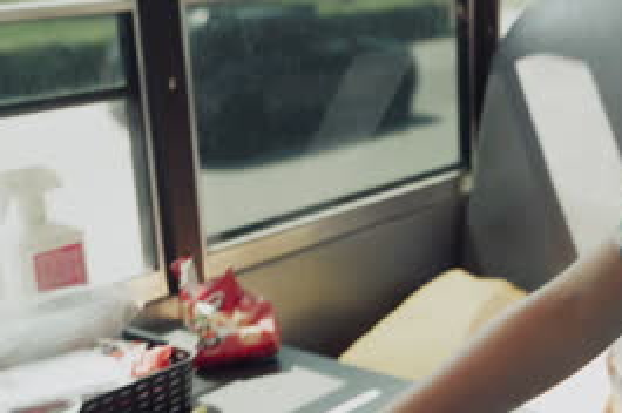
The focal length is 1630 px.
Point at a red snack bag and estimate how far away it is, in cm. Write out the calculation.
Pixel: (226, 317)
Edge pixels: (172, 268), (271, 355)
Apparent size = sqrt((271 - 172)^2 + (355 - 268)^2) = 132 px
True size ≈ 17.0 cm
Depth = focal length * true size / apparent size = 1630 * 17.0 / 132 = 209.9 cm
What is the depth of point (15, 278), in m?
1.951
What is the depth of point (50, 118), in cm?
210.8
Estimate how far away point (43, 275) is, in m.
1.980
